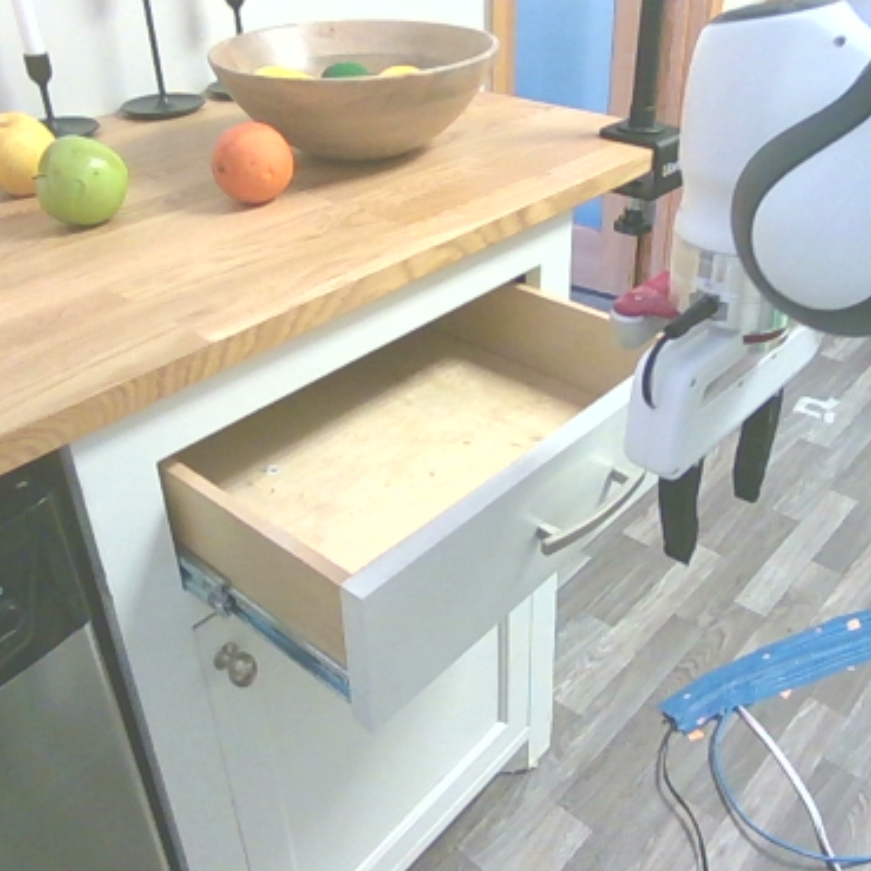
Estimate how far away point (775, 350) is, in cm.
59.5
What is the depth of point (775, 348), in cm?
59.6
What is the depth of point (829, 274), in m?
0.39
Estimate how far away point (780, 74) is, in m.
0.47
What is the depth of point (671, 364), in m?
0.52
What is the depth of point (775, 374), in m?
0.61
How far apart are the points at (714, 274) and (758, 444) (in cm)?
17.6
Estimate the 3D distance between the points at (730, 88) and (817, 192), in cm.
12.1
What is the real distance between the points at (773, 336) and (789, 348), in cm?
6.5
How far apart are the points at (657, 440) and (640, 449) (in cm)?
1.4
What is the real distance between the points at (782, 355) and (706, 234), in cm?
12.8
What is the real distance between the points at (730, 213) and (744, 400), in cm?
12.9
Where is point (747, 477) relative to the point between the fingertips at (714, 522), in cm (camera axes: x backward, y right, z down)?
-1.6, 2.8, -2.9
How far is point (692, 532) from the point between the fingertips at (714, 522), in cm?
6.0
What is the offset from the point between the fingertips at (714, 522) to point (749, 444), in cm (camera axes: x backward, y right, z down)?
-0.5, 2.6, -5.4
